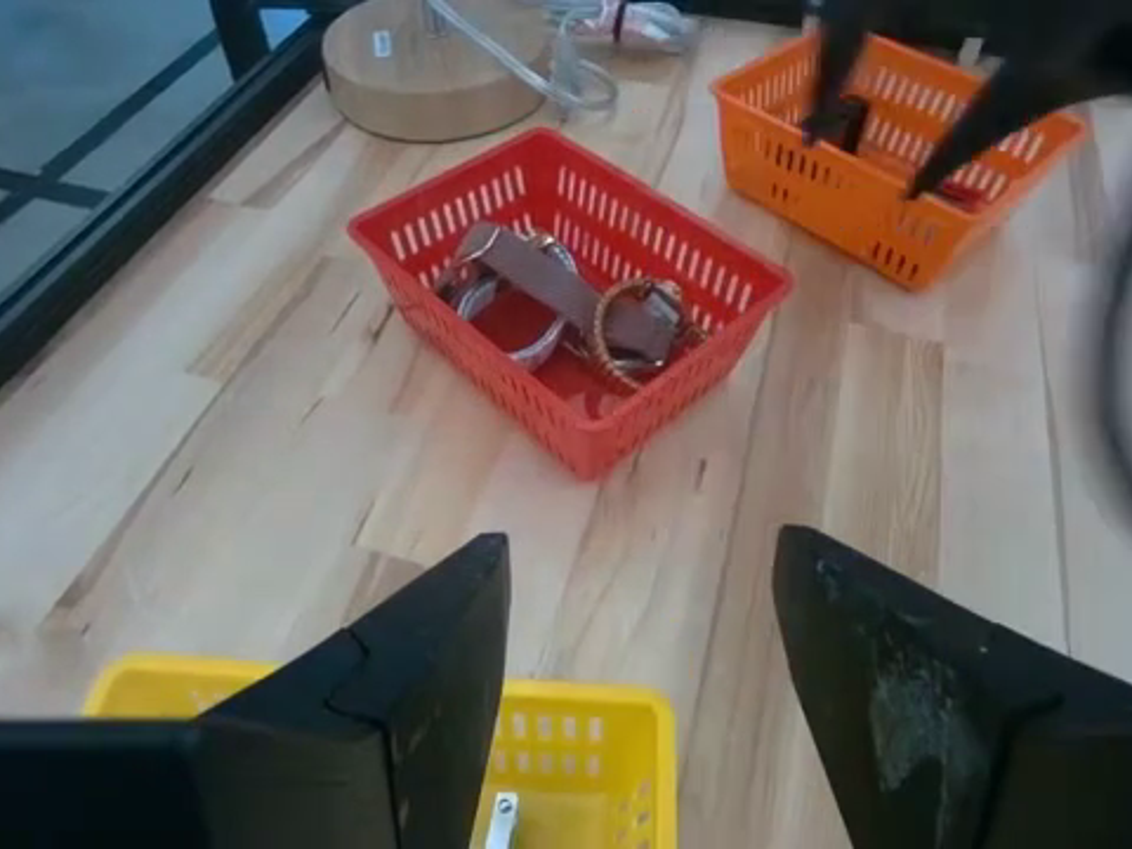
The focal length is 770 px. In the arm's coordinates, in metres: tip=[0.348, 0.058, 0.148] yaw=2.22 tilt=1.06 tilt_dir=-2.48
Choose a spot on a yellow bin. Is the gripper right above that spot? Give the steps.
Yellow bin: at (583, 744)
Where the gripper would land: (628, 801)
Gap right in the picture ≈ -0.012 m
Gap up in the picture ≈ 0.018 m
Picture right, in the arm's axes = (cos(yaw), sin(yaw)) = (cos(2.22), sin(2.22)) = (-0.605, 0.797)
Picture up, in the arm's axes = (-sin(yaw), cos(yaw)) = (-0.797, -0.605)
Move = gap right * picture right + gap up * picture up = -0.012 * (-0.605, 0.797) + 0.018 * (-0.797, -0.605) = (-0.007, -0.020) m
Target = tip + move = (0.348, 0.058) + (-0.007, -0.020) = (0.341, 0.038) m
Distance to move = sqrt((-0.007)^2 + (-0.020)^2) = 0.021 m
Lined up (within 0.02 m)? 0.021 >= 0.02, so no
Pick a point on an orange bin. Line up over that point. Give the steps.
Orange bin: at (836, 189)
Where the gripper would land: (628, 801)
Gap right in the picture ≈ 0.109 m
Gap up in the picture ≈ 0.270 m
Picture right, in the arm's axes = (cos(yaw), sin(yaw)) = (cos(2.22), sin(2.22)) = (-0.605, 0.797)
Picture up, in the arm's axes = (-sin(yaw), cos(yaw)) = (-0.797, -0.605)
Move = gap right * picture right + gap up * picture up = 0.109 * (-0.605, 0.797) + 0.270 * (-0.797, -0.605) = (-0.281, -0.076) m
Target = tip + move = (0.348, 0.058) + (-0.281, -0.076) = (0.067, -0.018) m
Distance to move = sqrt((-0.281)^2 + (-0.076)^2) = 0.291 m
Lined up to begin with (within 0.02 m)? 0.291 >= 0.02, so no
